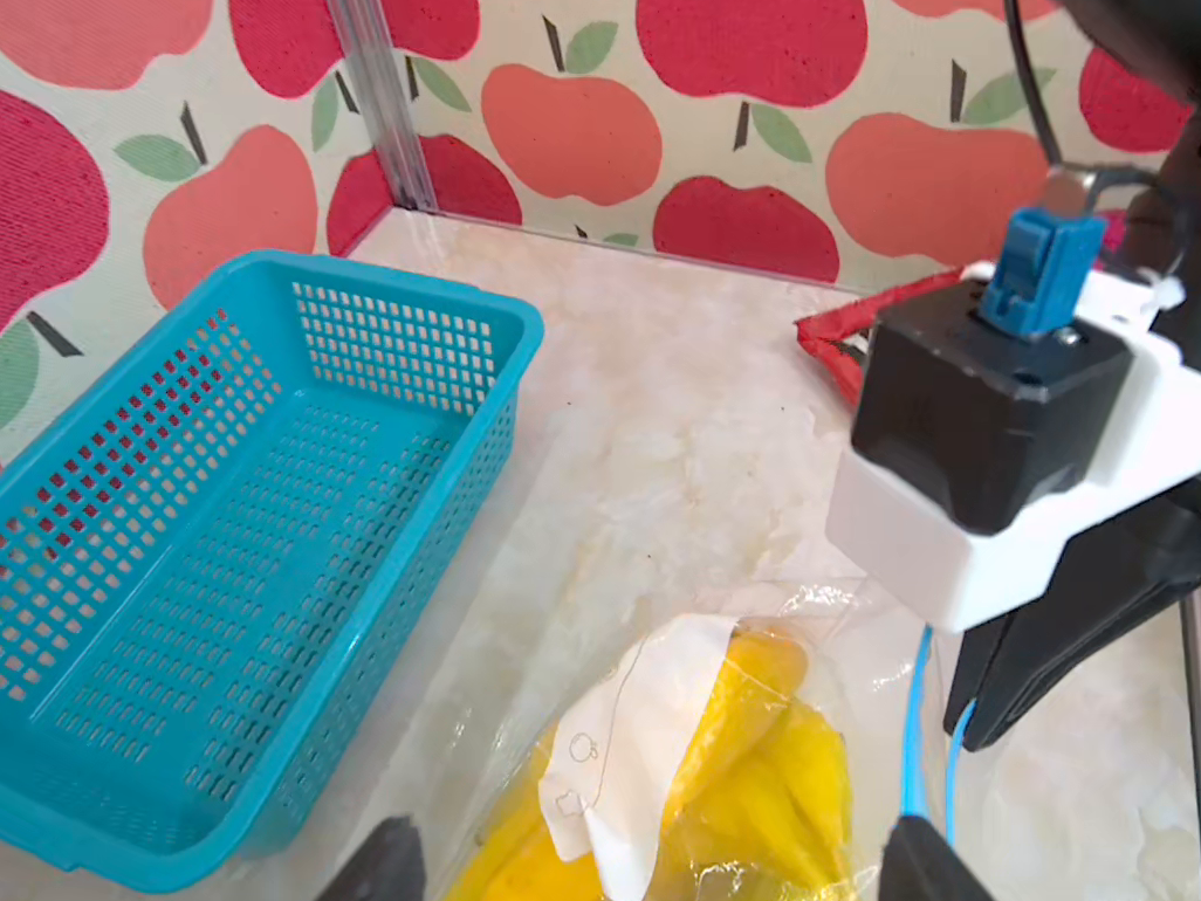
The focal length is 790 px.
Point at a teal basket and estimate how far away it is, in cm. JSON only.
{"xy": [114, 668], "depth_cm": 48.6}
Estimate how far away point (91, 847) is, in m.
0.322
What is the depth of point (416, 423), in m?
0.602
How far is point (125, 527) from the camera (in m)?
0.514
